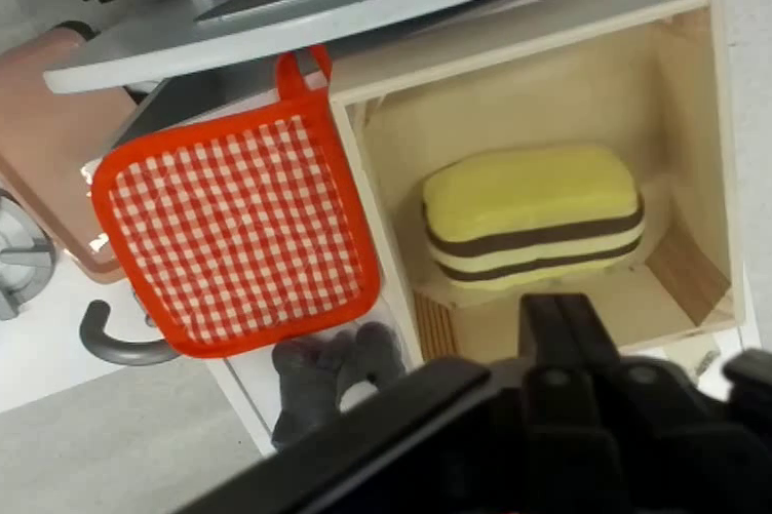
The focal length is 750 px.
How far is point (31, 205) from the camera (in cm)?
69.8
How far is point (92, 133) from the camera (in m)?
0.679
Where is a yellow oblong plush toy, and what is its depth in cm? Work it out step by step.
Pixel: (532, 191)
Edges: (426, 238), (639, 188)
Span in the image = sqrt((639 - 426)^2 + (238 - 188)^2) = 219 px
Physical span: about 8.4 cm
Distance from the camera = focal length * physical span / span in the image = 750 * 8.4 / 219 = 28.8 cm
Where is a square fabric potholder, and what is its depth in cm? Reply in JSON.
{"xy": [235, 229], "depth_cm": 32.6}
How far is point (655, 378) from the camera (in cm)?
12.5
